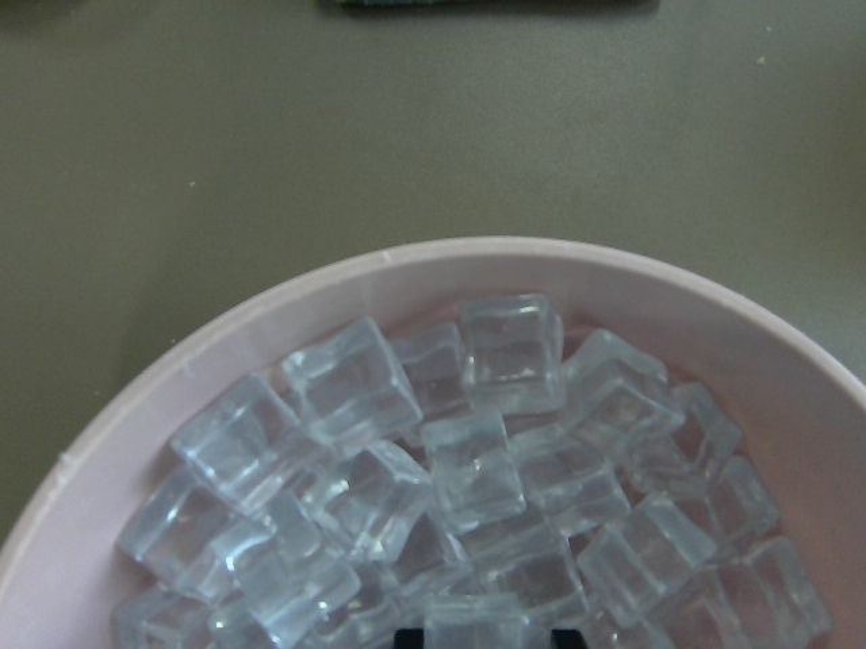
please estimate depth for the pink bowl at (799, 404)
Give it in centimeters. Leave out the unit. 13.6
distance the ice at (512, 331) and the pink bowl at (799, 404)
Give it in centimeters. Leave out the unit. 6.4
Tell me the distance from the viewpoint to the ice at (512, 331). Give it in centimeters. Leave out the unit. 14.9
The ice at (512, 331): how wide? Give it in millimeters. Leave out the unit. 22
